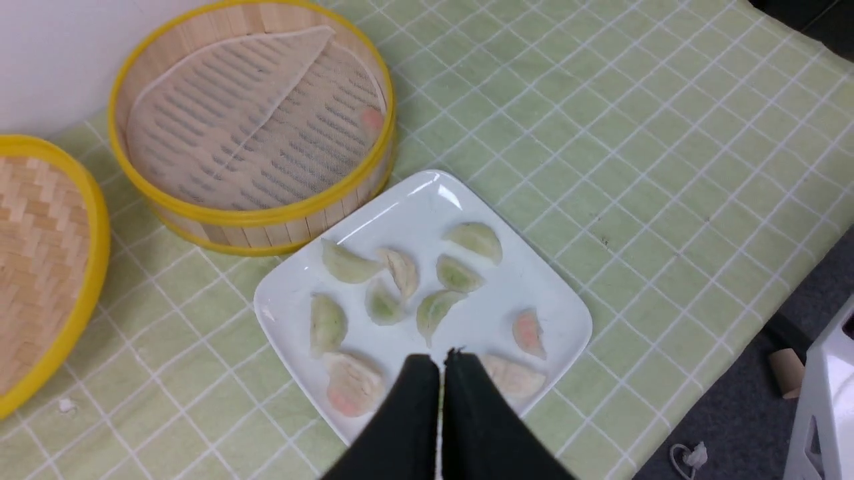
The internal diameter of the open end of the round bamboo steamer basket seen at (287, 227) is 23.6 centimetres.
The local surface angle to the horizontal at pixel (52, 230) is 30 deg.
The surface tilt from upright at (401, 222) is 85 deg.
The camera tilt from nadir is 27 deg.
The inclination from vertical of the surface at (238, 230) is 2 deg.
